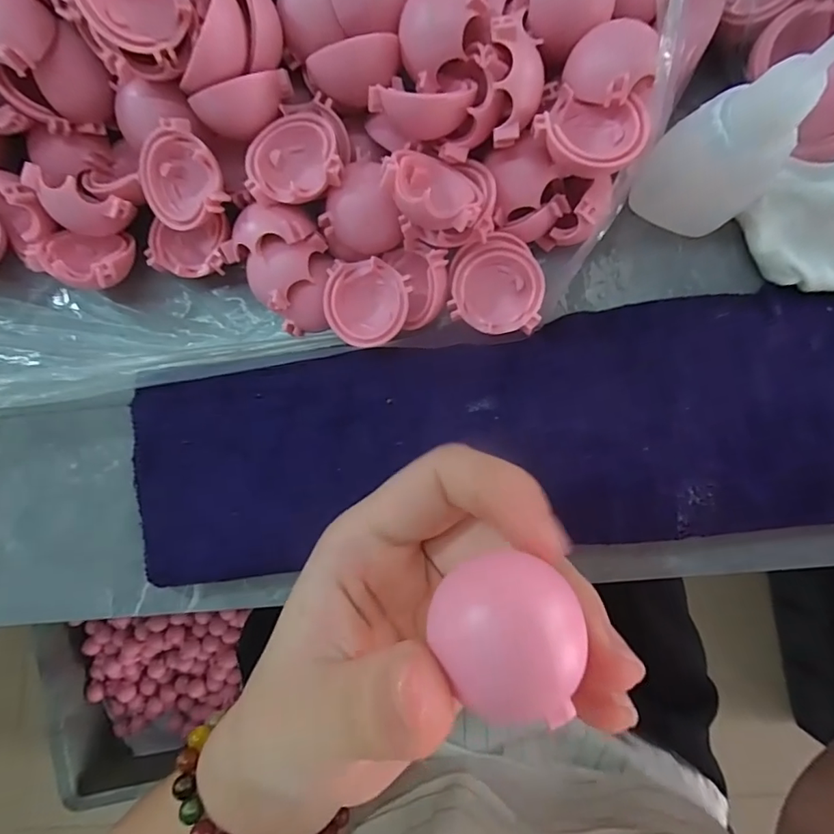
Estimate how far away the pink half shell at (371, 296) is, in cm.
17.9
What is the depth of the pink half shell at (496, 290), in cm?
17.3
